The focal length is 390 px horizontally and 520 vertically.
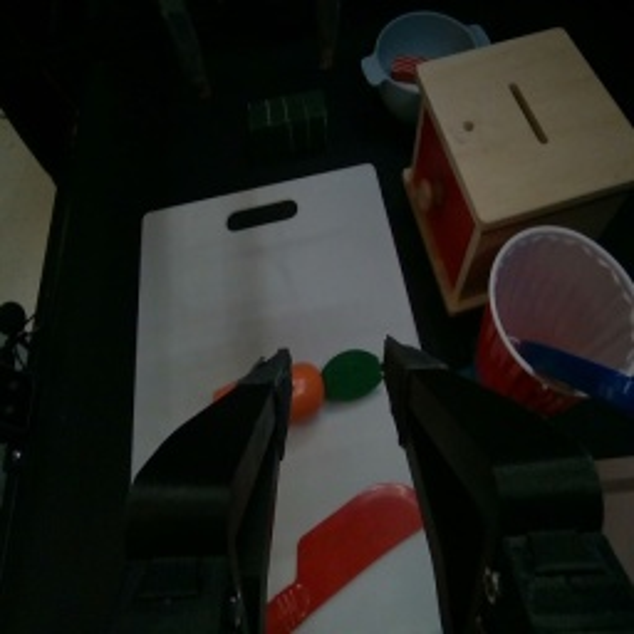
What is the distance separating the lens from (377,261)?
15.73 inches

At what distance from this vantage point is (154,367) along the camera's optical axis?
361mm

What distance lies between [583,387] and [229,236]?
0.336 m

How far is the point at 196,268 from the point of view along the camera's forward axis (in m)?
0.405

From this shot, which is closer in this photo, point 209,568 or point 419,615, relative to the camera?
point 209,568

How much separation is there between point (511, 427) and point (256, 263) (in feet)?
1.128

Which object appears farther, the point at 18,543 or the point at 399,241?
the point at 399,241

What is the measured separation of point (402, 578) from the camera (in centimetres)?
28.2

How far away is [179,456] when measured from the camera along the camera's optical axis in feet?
0.258

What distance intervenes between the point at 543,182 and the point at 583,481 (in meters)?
0.270

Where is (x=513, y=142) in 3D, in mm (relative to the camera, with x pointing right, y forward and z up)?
(155, 308, 103)

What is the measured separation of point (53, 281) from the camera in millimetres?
409

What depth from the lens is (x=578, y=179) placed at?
0.951 ft

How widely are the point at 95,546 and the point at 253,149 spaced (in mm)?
336

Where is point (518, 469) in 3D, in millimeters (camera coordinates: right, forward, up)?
(37, 72, -21)

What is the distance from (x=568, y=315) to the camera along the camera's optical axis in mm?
296

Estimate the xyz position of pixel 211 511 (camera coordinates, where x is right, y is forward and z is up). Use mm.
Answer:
(-19, 70, -27)

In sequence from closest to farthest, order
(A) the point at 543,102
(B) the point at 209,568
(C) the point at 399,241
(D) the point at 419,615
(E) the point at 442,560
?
(B) the point at 209,568, (E) the point at 442,560, (D) the point at 419,615, (A) the point at 543,102, (C) the point at 399,241

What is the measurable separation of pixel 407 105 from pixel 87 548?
1.444 feet

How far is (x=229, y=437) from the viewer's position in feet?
0.282

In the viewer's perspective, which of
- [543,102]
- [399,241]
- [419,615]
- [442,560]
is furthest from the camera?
[399,241]

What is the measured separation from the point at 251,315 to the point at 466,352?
0.204 metres
